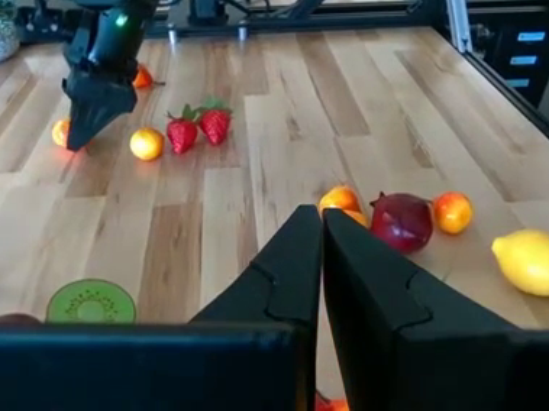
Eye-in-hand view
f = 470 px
sideways offset the small orange fruit @ (61, 128) vs gripper
A: left by 229 mm
B: right by 229 mm
A
if the hand moves 640 mm straight ahead, does it still fall short of the small orange fruit @ (61, 128)
A: No
B: Yes
A
